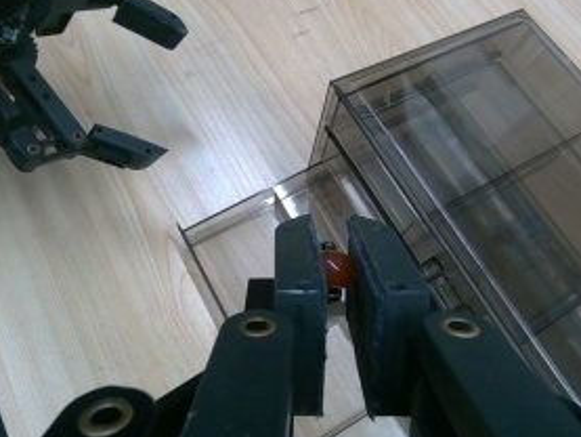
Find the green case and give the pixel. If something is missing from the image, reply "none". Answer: none
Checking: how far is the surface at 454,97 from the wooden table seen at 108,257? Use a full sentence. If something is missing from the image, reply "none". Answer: distance from the surface at 454,97 to the wooden table seen at 108,257 is roughly 23.1 centimeters
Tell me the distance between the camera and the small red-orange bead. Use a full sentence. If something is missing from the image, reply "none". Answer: In camera coordinates, the small red-orange bead has a depth of 9.5 centimeters.
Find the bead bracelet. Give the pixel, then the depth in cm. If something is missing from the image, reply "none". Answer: none
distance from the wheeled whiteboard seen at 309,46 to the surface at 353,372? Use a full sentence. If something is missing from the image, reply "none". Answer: none
